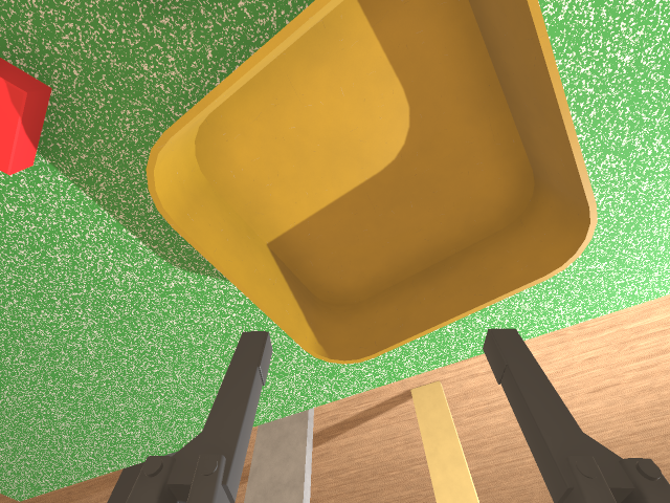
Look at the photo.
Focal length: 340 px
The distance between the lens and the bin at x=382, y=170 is 13.1 in.
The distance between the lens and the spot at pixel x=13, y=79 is 10.6 in.
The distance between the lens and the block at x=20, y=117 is 10.9 in.
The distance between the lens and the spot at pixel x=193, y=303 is 16.8 in.
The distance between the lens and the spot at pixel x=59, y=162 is 12.9 in.
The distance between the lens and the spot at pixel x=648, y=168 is 13.3 in.
